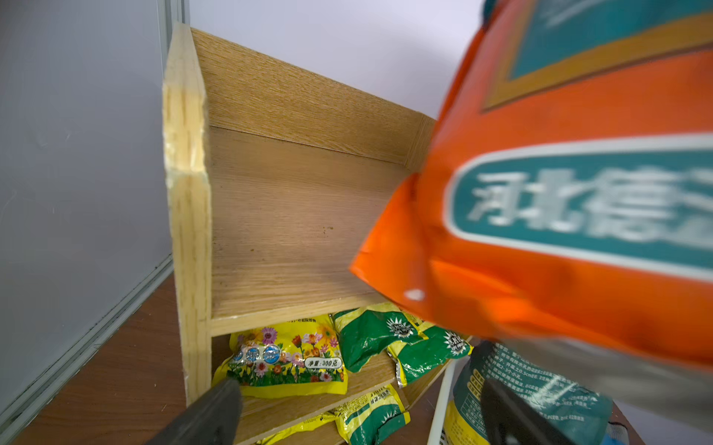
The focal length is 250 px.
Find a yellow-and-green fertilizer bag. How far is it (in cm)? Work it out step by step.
Pixel: (286, 360)
Opposite edges: (225, 360), (341, 354)
Size in pixels = sqrt((341 - 225)^2 + (360 - 354)^2) = 116 px
Actual size: about 10.8 cm
Distance from the camera = focal length * actual size / size in pixels = 250 * 10.8 / 116 = 23.3 cm
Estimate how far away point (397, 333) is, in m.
0.28
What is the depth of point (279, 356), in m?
0.23
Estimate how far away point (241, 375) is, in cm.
21.4
